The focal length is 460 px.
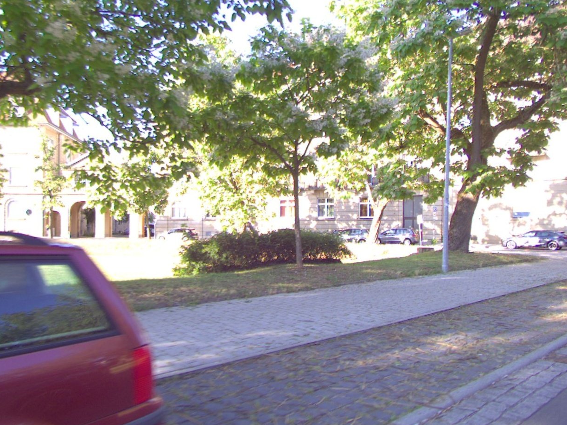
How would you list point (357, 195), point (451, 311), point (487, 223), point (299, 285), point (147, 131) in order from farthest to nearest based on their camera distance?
1. point (357, 195)
2. point (487, 223)
3. point (299, 285)
4. point (147, 131)
5. point (451, 311)

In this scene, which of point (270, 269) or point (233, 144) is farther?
point (233, 144)

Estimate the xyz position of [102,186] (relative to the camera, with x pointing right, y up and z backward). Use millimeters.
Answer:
(-4183, 596, -10229)

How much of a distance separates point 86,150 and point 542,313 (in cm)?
940

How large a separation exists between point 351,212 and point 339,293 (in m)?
40.9

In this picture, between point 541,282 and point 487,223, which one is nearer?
point 541,282

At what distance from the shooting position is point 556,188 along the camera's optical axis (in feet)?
135

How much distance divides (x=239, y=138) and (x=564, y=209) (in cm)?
3759

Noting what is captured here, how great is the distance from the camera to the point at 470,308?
8826 mm

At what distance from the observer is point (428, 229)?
153 ft

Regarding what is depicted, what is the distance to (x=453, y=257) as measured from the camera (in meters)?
17.3

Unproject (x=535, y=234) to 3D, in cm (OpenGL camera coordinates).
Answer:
(1879, -161, -3717)

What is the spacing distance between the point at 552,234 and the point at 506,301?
101 feet

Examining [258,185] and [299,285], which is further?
[258,185]

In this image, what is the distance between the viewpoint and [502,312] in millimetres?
8624

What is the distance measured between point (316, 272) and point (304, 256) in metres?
3.04

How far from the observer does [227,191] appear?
32440mm

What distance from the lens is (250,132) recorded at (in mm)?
11843

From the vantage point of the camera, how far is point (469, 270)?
14.9m

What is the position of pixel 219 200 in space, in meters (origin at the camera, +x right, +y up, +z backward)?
(-4.67, 0.80, -32.83)

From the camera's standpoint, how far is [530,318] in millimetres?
8123

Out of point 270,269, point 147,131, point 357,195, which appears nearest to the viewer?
point 147,131

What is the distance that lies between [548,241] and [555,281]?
86.5ft
